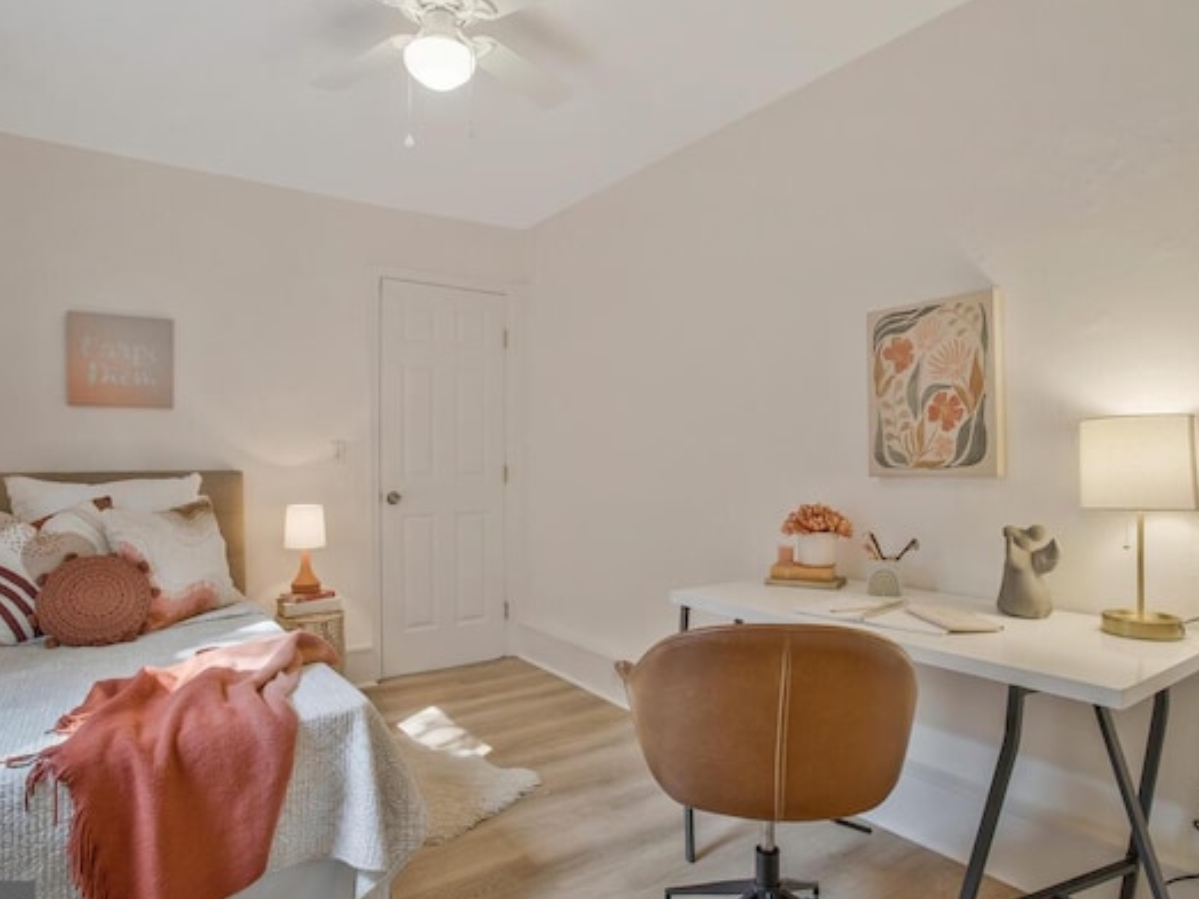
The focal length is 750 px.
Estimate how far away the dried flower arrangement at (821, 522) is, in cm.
246.3
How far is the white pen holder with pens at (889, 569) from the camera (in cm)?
227.6
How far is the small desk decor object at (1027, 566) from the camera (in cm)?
192.5
